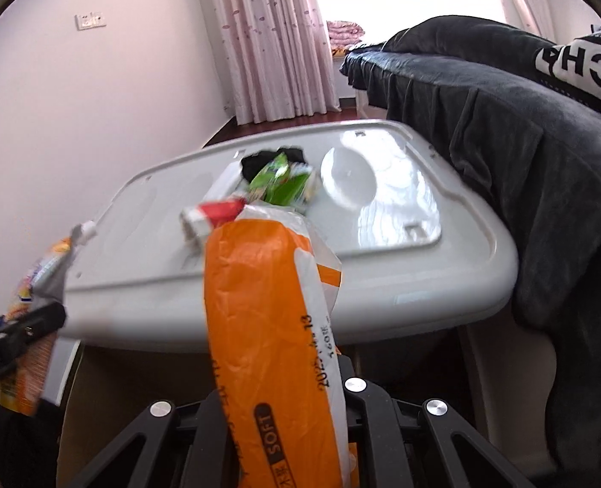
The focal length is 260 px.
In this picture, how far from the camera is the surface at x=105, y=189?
720 mm
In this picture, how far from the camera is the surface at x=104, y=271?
279 mm
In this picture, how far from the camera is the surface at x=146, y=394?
343 mm
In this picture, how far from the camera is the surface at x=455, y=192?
265 mm
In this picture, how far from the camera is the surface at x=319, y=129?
490 mm
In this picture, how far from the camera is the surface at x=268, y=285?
63 mm
